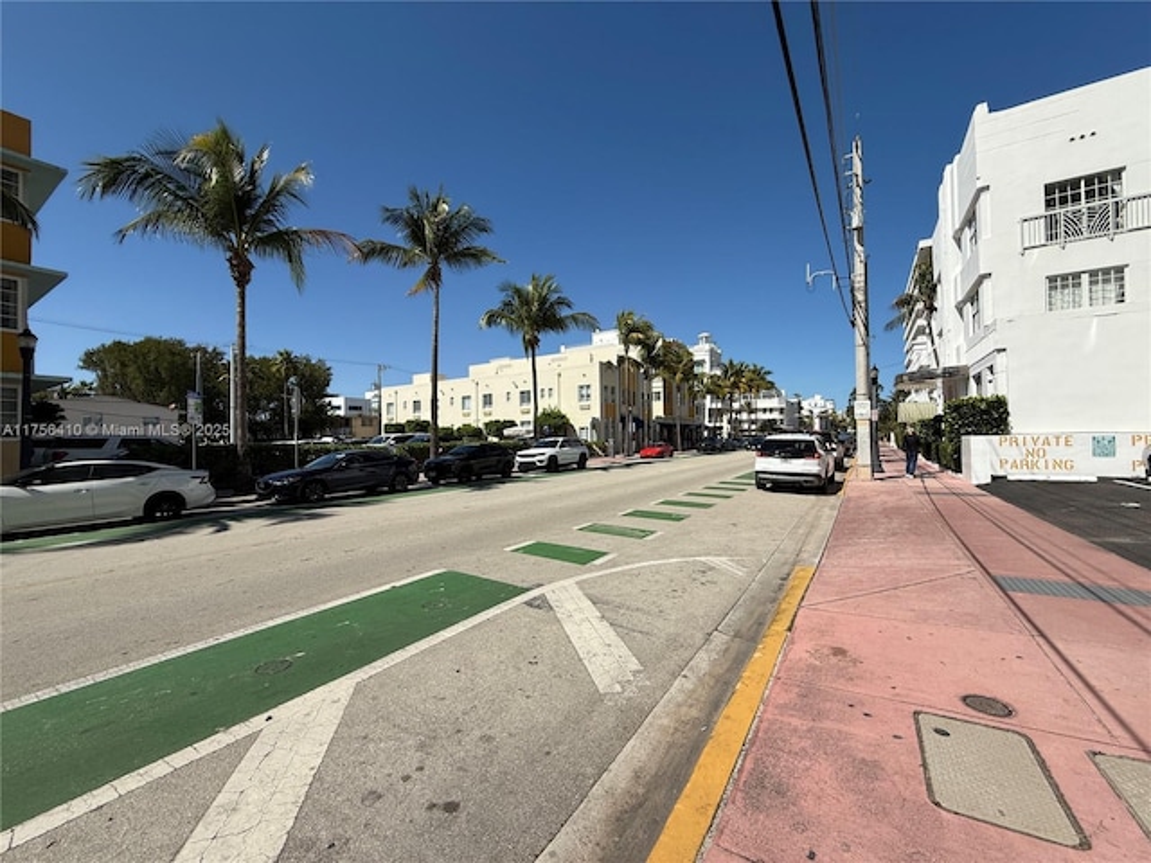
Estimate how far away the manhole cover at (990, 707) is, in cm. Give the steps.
Opposite edges: (960, 699), (1014, 712)
Real size ≈ 34.7 cm
Size in pixels = sqrt((1014 - 960)^2 + (712 - 699)^2) = 56 px
Focal length ≈ 550 px
Depth = focal length * real size / size in pixels = 550 * 34.7 / 56 = 340.8 cm
